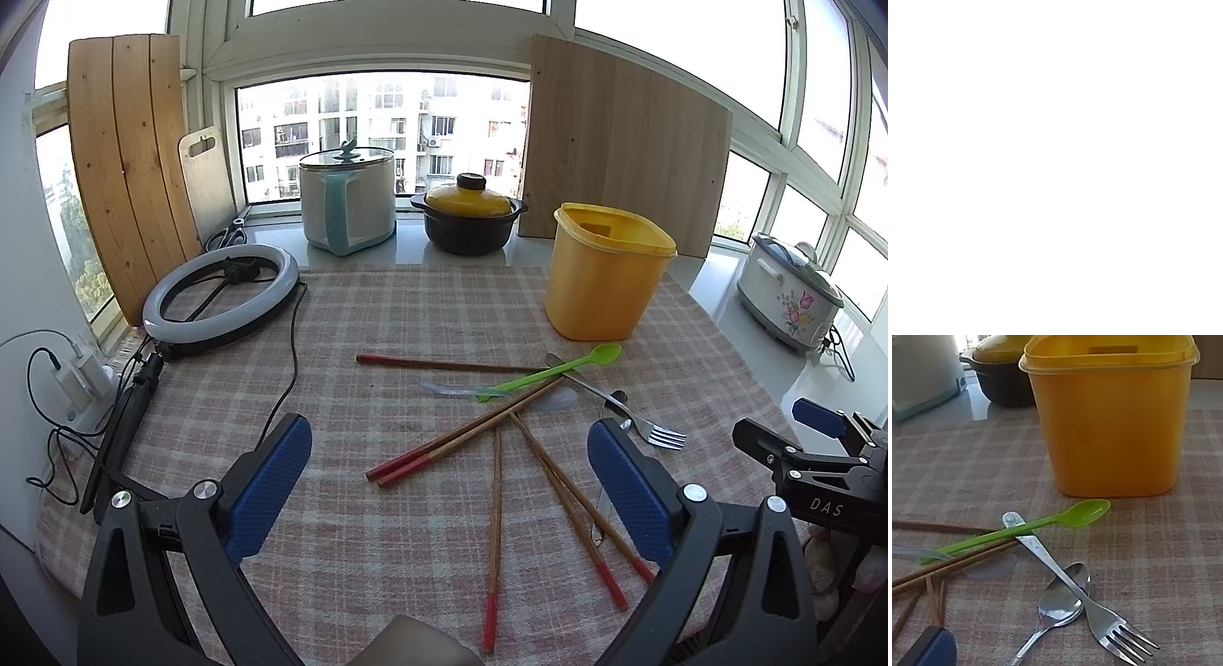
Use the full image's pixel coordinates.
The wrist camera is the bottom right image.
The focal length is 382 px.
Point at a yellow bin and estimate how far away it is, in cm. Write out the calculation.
Pixel: (1113, 411)
Opposite edges: (1037, 411), (1186, 407)
Span in pixels = sqrt((1186 - 1037)**2 + (411 - 407)**2) = 149 px
Physical span ~ 12.3 cm
Depth = focal length * physical span / span in pixels = 382 * 12.3 / 149 = 31.5 cm
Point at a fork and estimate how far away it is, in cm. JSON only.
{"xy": [1088, 603], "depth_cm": 26.6}
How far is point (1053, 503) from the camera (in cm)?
36.1
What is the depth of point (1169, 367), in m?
0.260
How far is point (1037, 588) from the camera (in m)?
0.286
